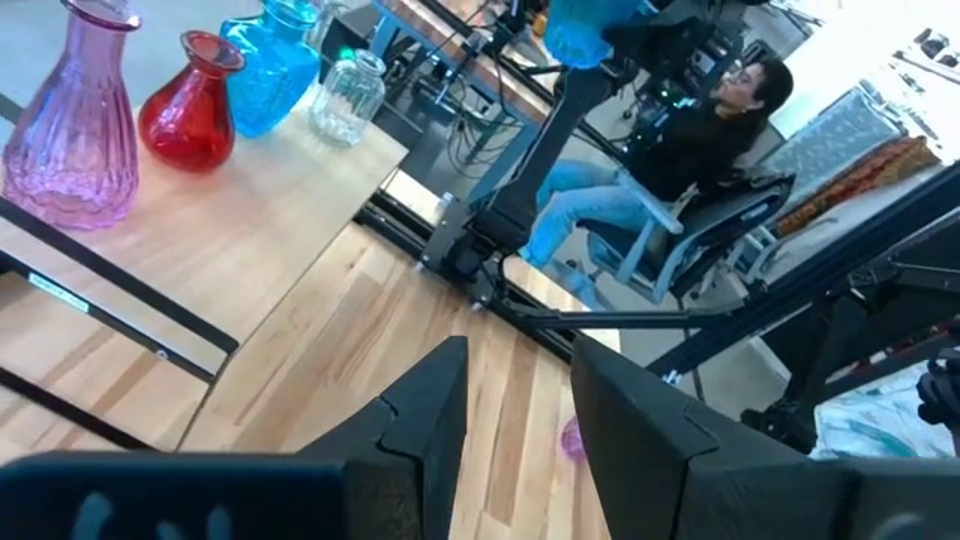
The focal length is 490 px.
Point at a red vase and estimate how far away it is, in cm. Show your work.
Pixel: (185, 120)
Edges: (168, 162), (233, 47)
Size in the image = √((233 − 168)² + (162 − 47)²) = 132 px
Actual size ≈ 10.5 cm
Depth = focal length × actual size / size in the image = 490 × 10.5 / 132 = 39.0 cm
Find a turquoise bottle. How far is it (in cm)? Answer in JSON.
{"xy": [267, 87], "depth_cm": 42.7}
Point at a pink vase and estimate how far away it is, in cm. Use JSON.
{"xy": [71, 182], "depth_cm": 29.6}
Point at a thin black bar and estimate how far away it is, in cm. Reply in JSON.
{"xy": [21, 387], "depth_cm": 36.9}
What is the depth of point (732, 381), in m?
3.255
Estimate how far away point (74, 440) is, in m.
0.368
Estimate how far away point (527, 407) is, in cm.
68.5
